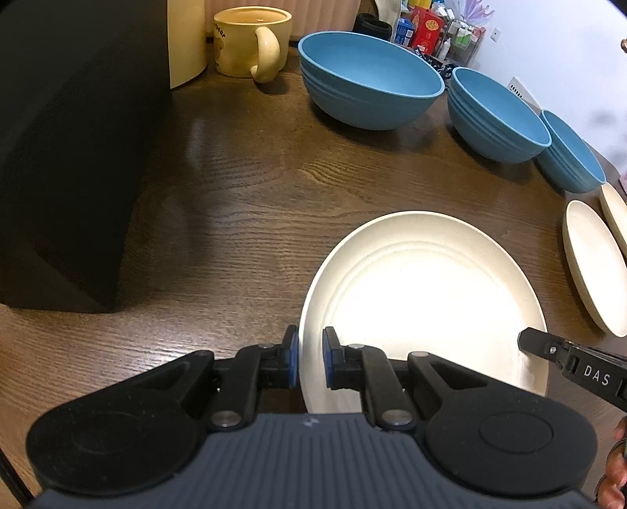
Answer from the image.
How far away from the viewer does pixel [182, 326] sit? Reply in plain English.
173mm.
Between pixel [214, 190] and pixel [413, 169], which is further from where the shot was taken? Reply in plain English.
That's pixel [413, 169].
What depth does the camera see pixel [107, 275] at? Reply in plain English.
About 161mm.
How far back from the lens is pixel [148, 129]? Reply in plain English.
The camera is 219mm from pixel [148, 129].
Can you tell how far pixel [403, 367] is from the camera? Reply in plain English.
It's about 98mm away.
